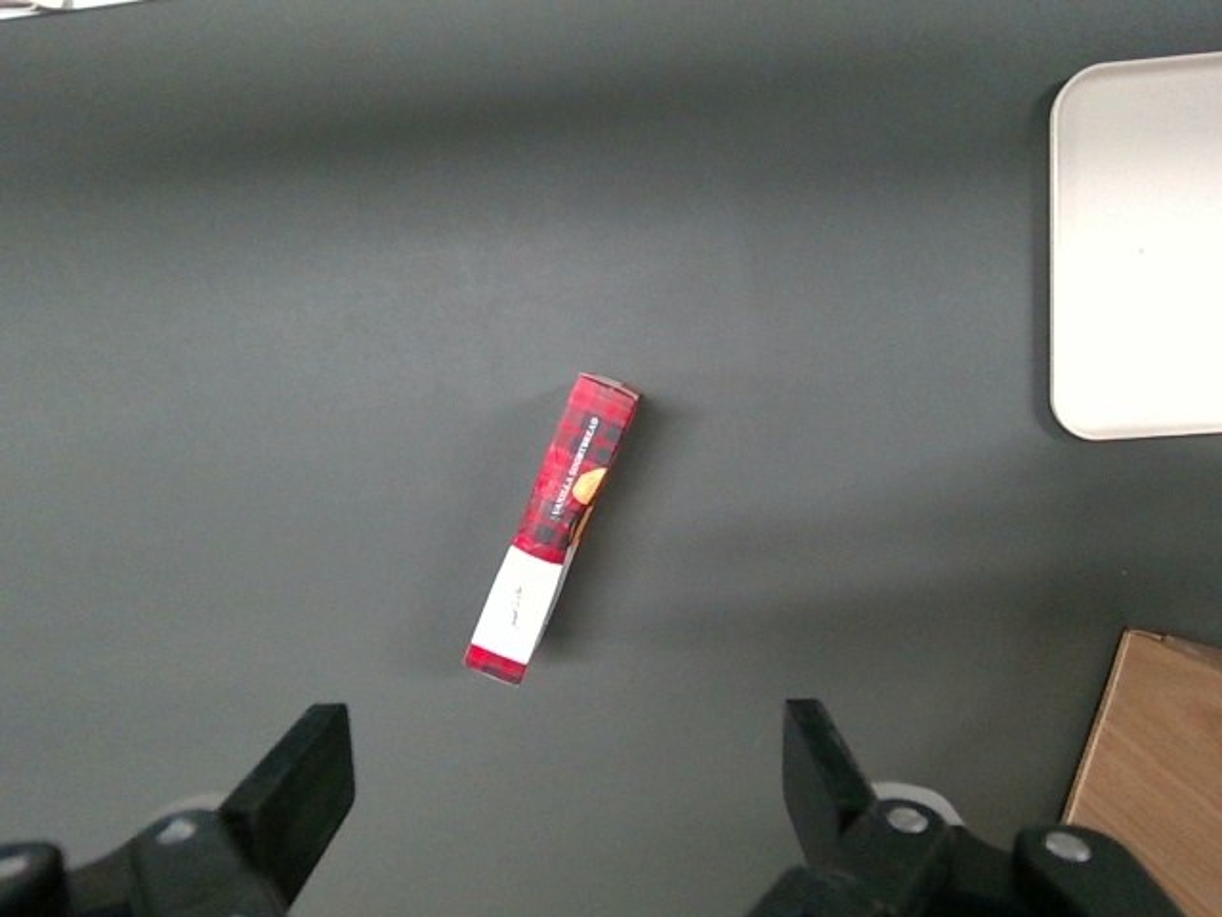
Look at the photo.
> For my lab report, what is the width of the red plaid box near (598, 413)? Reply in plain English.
The real-world width of the red plaid box near (598, 413) is close to 4.1 cm.
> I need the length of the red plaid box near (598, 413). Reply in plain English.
End to end, the red plaid box near (598, 413) spans about 21.4 cm.
